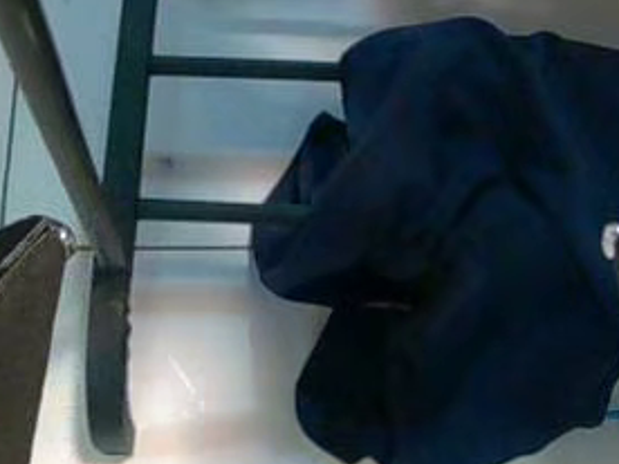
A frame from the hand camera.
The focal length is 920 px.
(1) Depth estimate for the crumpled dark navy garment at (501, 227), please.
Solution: Roughly 654 mm
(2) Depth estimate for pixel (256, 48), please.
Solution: Roughly 810 mm
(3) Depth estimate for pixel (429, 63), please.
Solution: Roughly 652 mm
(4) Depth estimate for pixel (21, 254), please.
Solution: Roughly 97 mm
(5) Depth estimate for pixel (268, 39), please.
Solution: Roughly 814 mm
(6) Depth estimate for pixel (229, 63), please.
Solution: Roughly 667 mm
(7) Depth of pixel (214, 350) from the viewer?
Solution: Roughly 743 mm
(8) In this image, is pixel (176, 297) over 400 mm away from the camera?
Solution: Yep
